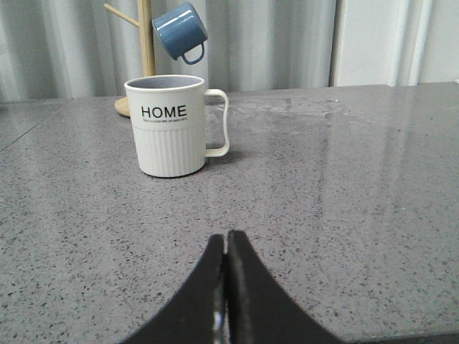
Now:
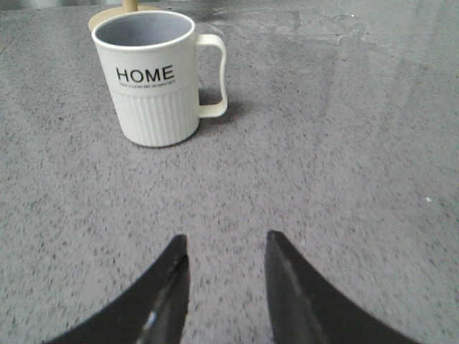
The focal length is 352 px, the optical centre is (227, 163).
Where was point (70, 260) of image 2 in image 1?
[89, 247]
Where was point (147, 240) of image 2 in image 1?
[157, 234]
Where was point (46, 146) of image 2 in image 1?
[73, 178]
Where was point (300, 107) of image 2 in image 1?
[291, 154]
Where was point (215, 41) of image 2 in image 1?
[220, 92]
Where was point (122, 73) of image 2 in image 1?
[146, 110]
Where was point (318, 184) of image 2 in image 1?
[307, 199]
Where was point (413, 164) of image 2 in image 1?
[390, 187]
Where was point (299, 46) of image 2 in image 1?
[290, 118]
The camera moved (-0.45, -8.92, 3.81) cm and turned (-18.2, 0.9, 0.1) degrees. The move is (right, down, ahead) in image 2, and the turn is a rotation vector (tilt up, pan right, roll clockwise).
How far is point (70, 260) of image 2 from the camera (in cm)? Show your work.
Same point in image 1: (89, 247)
Lens distortion: small
Corrected for the turn = (89, 247) rotated by (18.2, -0.9, -0.1) degrees = (86, 134)
Shift in y = 134 − 260 = -126 px
Pixels from centre = 134 − 163 = -29 px
Depth = (focal length × move down − pixels from centre × move ahead) ÷ shift = (352 × (-8.92) − (-29) × 3.81) ÷ (-126) = (-3139.84 − (-110.49)) ÷ (-126) = -3029.35 ÷ (-126) = 24.0 cm
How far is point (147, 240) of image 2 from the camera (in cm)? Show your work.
Same point in image 1: (157, 234)
Lens distortion: small
Corrected for the turn = (157, 234) rotated by (18.2, -0.9, -0.1) degrees = (152, 121)
Shift in y = 121 − 240 = -119 px
Pixels from centre = 121 − 163 = -42 px
Depth = (focal length × move down − pixels from centre × move ahead) ÷ shift = (352 × (-8.92) − (-42) × 3.81) ÷ (-119) = (-3139.84 − (-160.02)) ÷ (-119) = -2979.82 ÷ (-119) = 25.0 cm
